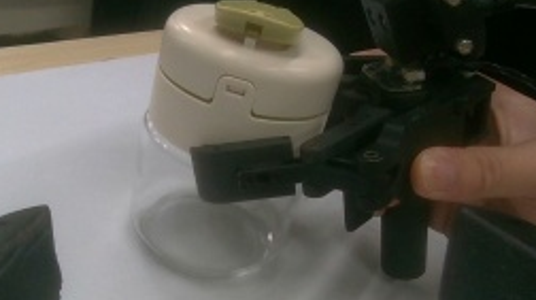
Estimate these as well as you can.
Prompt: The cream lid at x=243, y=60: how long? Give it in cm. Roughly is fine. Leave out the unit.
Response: 8

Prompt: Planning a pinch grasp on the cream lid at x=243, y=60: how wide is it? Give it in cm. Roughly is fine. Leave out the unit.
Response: 5

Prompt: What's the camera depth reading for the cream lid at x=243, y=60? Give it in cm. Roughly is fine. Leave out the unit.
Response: 17

